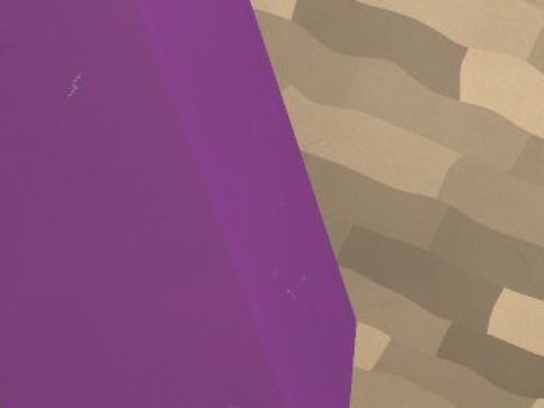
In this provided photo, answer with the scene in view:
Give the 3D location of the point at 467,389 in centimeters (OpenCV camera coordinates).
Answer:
(5.6, 5.3, 21.9)

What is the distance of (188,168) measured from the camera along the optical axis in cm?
11.8

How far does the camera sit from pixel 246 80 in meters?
0.165

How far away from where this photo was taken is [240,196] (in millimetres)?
137

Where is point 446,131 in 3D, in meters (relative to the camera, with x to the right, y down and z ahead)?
(0.044, -0.018, 0.195)

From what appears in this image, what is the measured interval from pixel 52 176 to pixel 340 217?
0.334 feet

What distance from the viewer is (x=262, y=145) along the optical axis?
0.163 metres

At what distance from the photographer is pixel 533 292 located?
207 mm

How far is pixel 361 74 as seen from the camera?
0.194 metres

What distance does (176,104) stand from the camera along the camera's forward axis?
0.116 meters

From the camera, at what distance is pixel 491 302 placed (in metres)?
0.209
